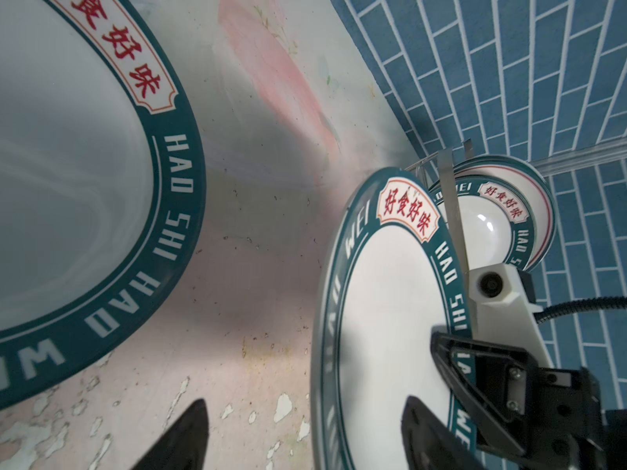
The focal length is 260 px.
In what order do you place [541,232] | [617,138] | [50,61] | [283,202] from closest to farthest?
[50,61]
[283,202]
[541,232]
[617,138]

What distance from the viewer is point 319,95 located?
1.051 ft

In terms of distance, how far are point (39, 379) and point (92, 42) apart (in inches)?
5.37

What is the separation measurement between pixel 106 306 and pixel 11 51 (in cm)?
10.8

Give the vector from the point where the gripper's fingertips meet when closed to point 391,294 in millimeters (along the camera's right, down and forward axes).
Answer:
(47, -27, 55)

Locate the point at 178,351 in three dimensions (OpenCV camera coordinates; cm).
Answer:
(-7.9, 6.3, 14.5)

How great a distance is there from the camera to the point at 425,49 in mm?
471

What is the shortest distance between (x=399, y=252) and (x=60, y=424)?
17.9cm

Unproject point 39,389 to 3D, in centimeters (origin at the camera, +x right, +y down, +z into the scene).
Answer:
(-9.4, 4.9, 8.3)

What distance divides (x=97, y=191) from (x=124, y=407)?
99 mm

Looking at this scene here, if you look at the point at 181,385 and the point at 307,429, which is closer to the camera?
the point at 181,385

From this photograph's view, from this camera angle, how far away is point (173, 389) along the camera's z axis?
140 millimetres

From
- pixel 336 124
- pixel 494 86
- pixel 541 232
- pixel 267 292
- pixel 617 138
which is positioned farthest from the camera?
pixel 617 138

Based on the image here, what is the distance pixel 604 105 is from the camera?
1.863 ft

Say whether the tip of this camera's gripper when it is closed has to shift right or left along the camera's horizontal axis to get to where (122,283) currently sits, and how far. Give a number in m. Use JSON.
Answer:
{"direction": "left", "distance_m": 0.082}

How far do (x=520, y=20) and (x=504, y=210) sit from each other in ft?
0.866

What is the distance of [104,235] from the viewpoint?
0.121 m

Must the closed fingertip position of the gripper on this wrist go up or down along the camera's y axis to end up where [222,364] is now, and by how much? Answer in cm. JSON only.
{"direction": "down", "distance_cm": 2.2}

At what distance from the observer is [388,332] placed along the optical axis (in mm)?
136

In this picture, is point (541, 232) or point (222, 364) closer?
point (222, 364)

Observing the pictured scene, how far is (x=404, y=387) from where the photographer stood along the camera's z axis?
0.443 feet

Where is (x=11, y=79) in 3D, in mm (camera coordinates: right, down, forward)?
(-127, -61, 112)

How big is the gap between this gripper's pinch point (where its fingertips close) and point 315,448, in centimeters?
2.8

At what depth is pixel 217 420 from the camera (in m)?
0.157

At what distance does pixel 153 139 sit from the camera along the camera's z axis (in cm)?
14.0

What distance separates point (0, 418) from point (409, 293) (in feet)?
0.631

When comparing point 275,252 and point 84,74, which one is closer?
point 84,74
